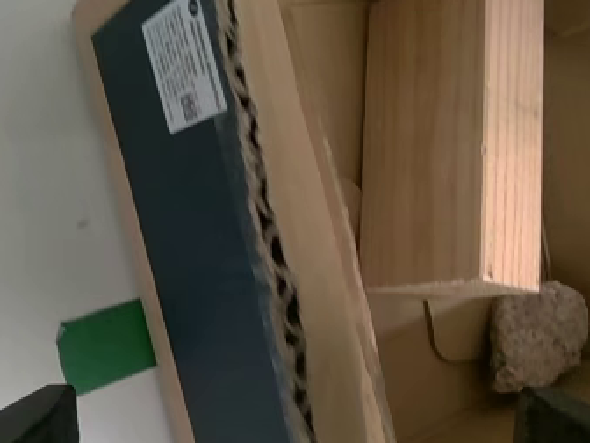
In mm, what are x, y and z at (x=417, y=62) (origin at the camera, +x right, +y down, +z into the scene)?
(45, -60, 280)

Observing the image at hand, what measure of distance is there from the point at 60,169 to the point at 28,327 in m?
0.05

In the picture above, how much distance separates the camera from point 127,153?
0.22 meters

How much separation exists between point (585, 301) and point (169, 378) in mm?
231

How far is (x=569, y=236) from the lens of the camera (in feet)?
1.20

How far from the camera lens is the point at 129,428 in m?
0.23

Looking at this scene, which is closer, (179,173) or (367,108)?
(179,173)

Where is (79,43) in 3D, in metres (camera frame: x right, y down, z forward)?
(-0.071, -0.058, 0.231)

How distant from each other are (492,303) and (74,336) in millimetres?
206

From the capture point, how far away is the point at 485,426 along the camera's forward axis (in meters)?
0.31

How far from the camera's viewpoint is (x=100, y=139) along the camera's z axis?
235 millimetres

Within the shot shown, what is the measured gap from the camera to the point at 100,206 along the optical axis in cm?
23.3

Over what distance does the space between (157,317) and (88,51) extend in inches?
3.52

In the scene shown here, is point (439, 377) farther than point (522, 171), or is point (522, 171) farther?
point (439, 377)

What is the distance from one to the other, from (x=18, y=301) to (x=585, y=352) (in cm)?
28.4

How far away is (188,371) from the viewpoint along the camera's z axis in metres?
0.22

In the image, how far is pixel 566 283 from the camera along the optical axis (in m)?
0.37

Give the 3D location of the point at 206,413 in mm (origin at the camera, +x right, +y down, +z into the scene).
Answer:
(-29, 61, 215)

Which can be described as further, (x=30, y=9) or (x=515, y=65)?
(x=515, y=65)

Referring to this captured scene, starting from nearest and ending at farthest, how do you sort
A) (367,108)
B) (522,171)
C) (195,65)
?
(195,65), (522,171), (367,108)

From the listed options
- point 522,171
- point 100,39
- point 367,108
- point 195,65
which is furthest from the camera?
point 367,108

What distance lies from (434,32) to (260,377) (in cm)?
15.6

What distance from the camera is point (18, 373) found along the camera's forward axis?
0.687 ft
